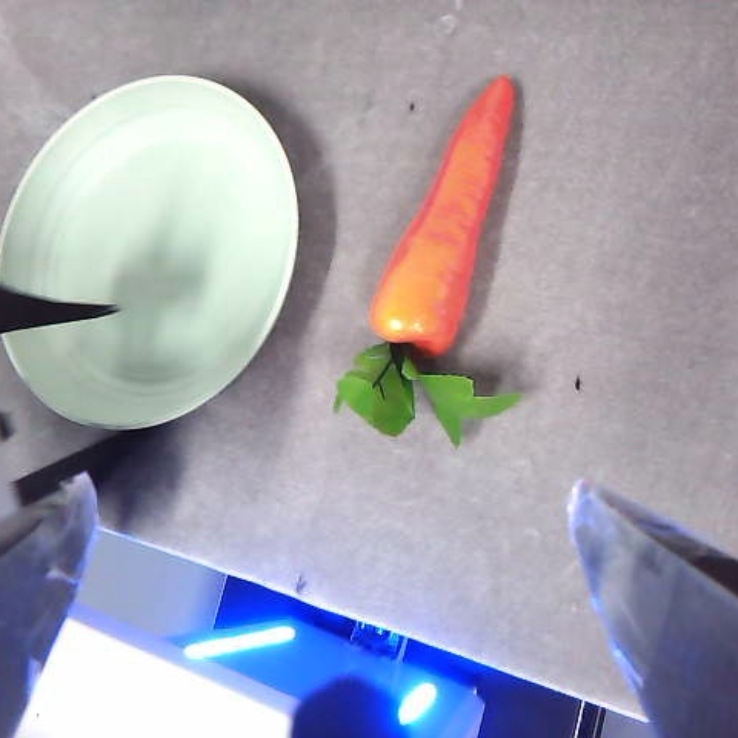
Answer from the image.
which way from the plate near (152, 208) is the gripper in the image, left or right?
Right.
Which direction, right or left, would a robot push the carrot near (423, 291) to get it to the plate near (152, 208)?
Left.
